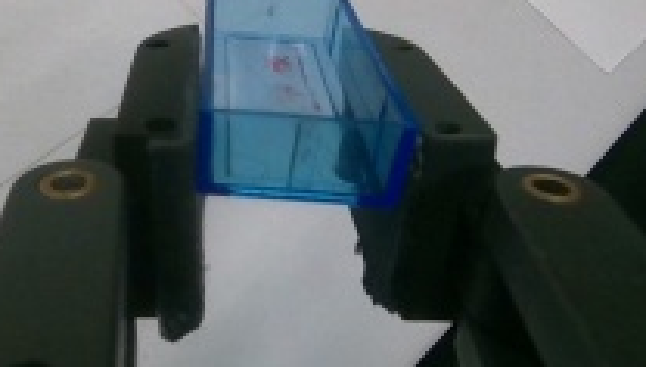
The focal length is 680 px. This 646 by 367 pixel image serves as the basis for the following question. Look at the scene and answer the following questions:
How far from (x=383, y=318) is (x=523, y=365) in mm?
108

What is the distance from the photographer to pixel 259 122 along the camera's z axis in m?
0.086

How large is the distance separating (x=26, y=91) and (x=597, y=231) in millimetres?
159

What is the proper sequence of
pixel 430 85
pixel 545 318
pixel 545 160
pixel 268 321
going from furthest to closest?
pixel 545 160 > pixel 268 321 > pixel 430 85 > pixel 545 318

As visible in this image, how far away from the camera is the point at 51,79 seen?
0.187 meters

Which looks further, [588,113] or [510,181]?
[588,113]

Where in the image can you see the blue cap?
[299,94]

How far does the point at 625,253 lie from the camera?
74mm

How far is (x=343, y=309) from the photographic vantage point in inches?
7.34

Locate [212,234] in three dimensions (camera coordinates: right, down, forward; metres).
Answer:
(-0.031, 0.014, 0.184)

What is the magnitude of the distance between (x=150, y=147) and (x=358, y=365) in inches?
4.64

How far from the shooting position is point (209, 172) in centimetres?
8.8

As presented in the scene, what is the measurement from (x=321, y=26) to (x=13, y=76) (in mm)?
107

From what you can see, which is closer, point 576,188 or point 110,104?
point 576,188

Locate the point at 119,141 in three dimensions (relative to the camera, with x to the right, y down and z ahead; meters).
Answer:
(-0.026, -0.005, 0.082)

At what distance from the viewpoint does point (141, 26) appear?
203 mm

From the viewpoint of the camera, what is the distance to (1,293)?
5.9 cm

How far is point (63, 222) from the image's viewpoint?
7.0 centimetres
